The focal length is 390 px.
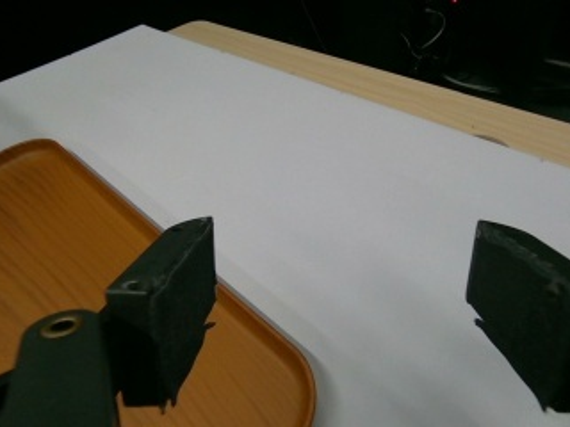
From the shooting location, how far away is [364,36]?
1426 mm

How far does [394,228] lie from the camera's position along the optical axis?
264mm

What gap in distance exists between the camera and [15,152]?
0.38 m

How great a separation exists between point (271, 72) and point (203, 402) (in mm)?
369

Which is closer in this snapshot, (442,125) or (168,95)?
(442,125)

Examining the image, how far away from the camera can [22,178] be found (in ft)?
1.19

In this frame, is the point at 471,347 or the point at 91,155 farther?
the point at 91,155

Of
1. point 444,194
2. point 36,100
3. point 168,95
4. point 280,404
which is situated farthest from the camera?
point 36,100

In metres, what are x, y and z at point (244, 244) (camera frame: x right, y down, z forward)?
(-0.027, 0.022, 0.273)

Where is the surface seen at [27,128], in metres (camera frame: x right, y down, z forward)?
(-0.280, -0.092, 0.434)

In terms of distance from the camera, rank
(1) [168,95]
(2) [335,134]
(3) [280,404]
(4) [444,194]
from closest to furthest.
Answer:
(3) [280,404], (4) [444,194], (2) [335,134], (1) [168,95]

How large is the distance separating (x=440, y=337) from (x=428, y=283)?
0.113ft

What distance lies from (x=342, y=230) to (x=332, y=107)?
16.5 centimetres

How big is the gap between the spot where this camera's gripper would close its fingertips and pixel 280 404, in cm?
12.0

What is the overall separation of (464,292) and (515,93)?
1.47 m

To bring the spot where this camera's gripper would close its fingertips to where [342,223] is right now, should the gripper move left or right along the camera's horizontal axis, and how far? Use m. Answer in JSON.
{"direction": "right", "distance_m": 0.027}

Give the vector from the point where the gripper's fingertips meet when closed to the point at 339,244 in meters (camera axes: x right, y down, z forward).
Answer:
(0.023, 0.015, 0.149)

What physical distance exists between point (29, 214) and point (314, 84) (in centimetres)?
29.6

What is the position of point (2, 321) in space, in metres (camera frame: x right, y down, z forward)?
(-0.179, 0.068, 0.253)

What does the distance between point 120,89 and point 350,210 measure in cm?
34.4

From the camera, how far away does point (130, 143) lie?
38.6 cm

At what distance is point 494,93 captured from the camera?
152.6cm

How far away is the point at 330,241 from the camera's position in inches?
10.41

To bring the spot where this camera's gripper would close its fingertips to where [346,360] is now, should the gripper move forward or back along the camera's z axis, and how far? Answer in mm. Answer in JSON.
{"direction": "forward", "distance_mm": 94}

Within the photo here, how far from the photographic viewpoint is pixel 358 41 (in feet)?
4.75

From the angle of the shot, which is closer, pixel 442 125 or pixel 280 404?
pixel 280 404

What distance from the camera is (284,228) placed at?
0.914ft
